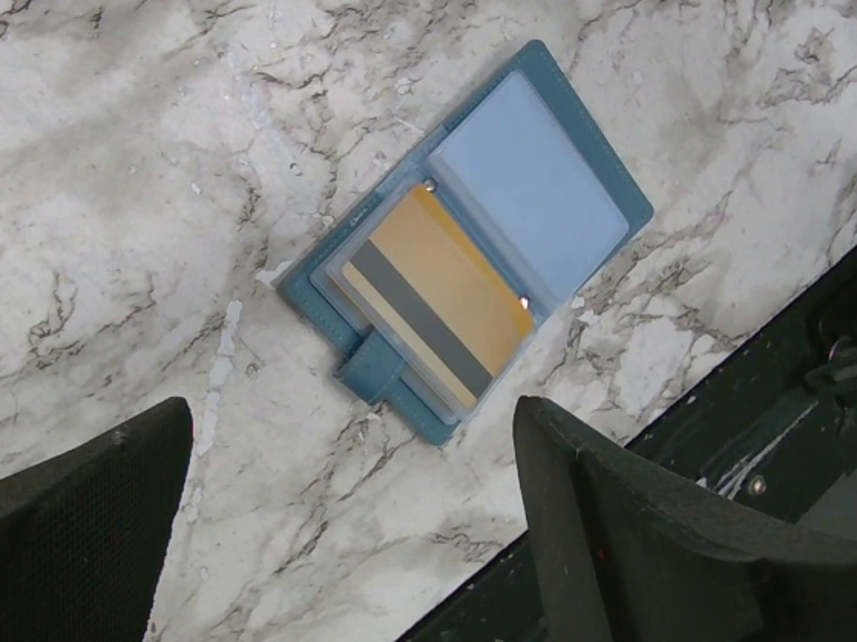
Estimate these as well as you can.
Input: Determine whether the gripper is lined up with the gold credit card to a tolerance of 3 cm.
Output: no
Input: what's the forward distance to the gold credit card from the fingertips along the gripper's axis
Output: around 11.3 cm
Input: How far is it, along the gripper's heading, from the fingertips to the card holder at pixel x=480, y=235?
Output: around 13.8 cm
Input: How far should you strafe to line up with the card holder?
Output: 5.1 cm right
